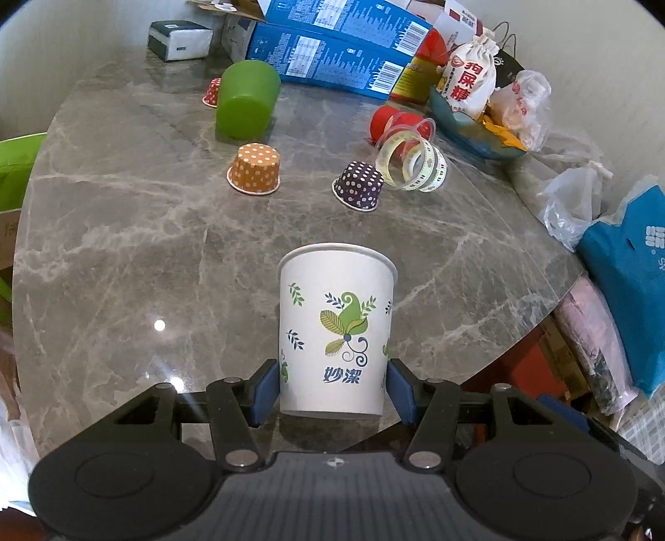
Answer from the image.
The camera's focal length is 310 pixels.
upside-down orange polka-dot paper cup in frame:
YES.
